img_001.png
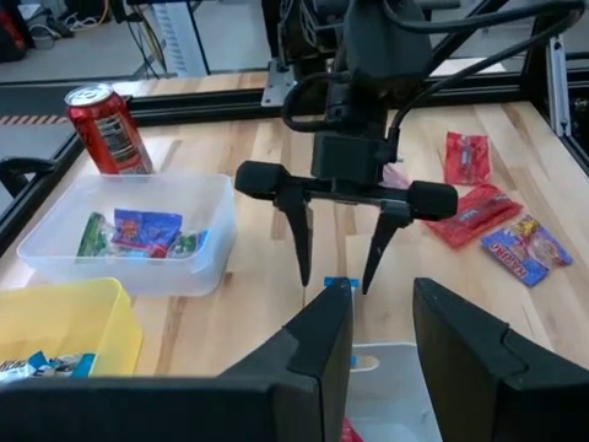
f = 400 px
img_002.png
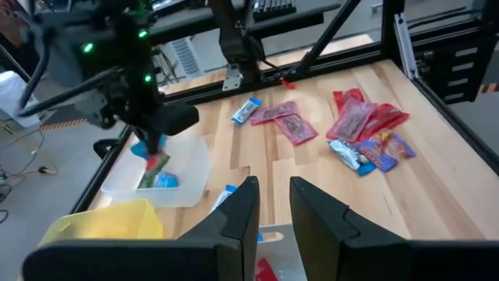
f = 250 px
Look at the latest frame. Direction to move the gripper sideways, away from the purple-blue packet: left.
